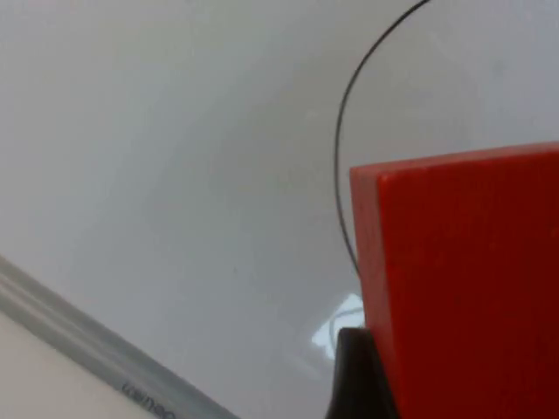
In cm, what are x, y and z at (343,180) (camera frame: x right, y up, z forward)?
(2.1, 1.4, 16.9)

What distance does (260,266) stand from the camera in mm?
175

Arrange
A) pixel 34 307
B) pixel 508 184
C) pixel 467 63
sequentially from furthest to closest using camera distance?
1. pixel 34 307
2. pixel 467 63
3. pixel 508 184

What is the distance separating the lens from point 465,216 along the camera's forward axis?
0.276ft

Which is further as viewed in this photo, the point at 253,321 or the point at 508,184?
the point at 253,321

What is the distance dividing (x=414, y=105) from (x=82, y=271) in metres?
0.12

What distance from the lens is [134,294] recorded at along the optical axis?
0.589ft

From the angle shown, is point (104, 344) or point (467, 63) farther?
point (104, 344)

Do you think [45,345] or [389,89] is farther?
[45,345]

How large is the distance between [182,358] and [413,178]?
0.12m

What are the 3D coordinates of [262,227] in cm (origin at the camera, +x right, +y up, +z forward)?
(-0.5, -0.1, 17.3)

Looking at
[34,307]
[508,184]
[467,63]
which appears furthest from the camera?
[34,307]

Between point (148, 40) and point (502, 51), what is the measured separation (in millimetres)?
108

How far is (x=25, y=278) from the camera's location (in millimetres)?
182

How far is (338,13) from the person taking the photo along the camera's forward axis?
163 mm

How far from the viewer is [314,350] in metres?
0.18

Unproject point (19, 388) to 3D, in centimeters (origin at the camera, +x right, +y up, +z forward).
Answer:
(-9.2, -5.8, 19.1)

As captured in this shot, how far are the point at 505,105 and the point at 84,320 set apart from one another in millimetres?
153

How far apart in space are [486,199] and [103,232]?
130mm

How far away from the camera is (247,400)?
18.2 cm

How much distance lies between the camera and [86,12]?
0.553 ft

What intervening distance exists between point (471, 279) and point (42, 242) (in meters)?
0.14

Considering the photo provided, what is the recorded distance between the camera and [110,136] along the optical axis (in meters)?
0.17
